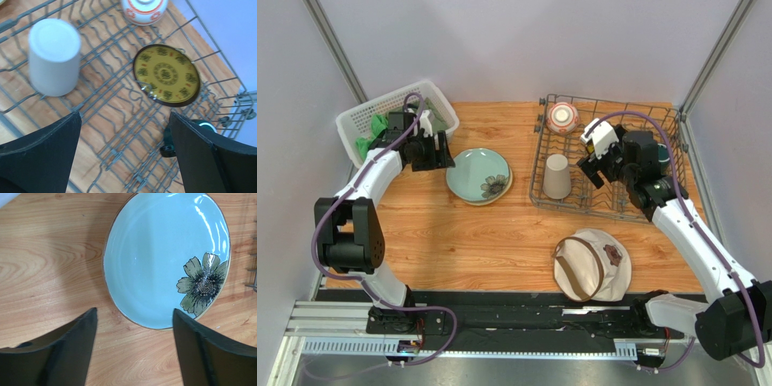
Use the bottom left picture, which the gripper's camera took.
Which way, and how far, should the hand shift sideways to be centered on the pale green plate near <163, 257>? Right 3.9 centimeters
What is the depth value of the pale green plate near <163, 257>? 24.9 centimeters
